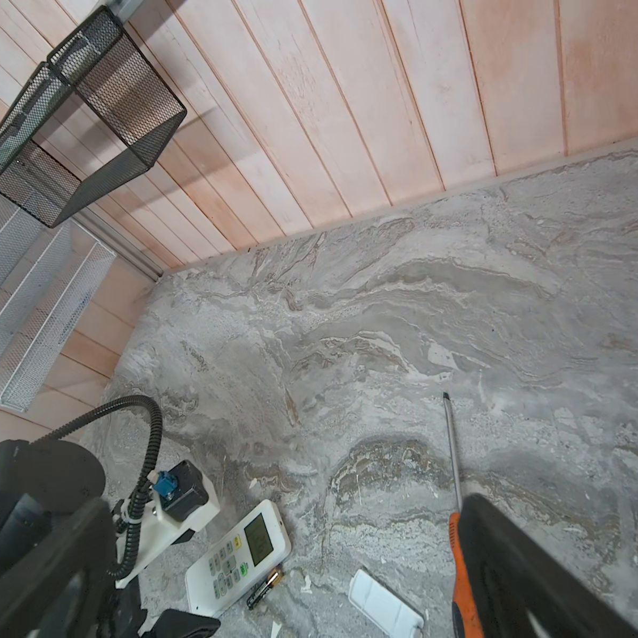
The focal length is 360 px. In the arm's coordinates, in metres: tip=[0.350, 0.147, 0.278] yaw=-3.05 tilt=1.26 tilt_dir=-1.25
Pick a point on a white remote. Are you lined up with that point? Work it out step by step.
White remote: pixel (249, 552)
Where the gripper would land, going straight down: (489, 596)
Error right in the picture ≈ -0.214 m
Error up in the picture ≈ 0.046 m
Picture right, in the arm's axes = (cos(yaw), sin(yaw)) = (cos(-3.05), sin(-3.05)) = (-0.996, -0.091)
Picture up, in the arm's axes = (-sin(yaw), cos(yaw)) = (0.091, -0.996)
Move = error right · picture right + error up · picture up = -0.214 · (-0.996, -0.091) + 0.046 · (0.091, -0.996) = (0.217, -0.026) m
New position = tip + move = (0.350, 0.147) + (0.217, -0.026) = (0.567, 0.121) m
Length of the move = √(0.217² + (-0.026)²) = 0.219 m
Lined up (within 0.02 m)? 0.219 ≥ 0.02, so no
